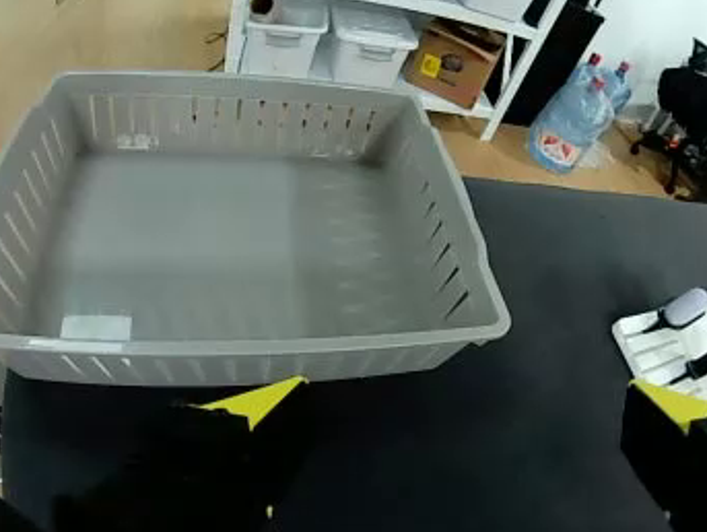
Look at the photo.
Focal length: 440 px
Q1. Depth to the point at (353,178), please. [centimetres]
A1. 41.0 cm

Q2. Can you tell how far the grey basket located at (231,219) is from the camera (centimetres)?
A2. 35.2 cm

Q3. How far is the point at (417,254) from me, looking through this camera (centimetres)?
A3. 34.9 cm

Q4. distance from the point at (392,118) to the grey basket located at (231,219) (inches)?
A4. 6.8 in

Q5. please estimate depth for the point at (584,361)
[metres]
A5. 0.326 m

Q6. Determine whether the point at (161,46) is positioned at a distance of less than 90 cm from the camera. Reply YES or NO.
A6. NO

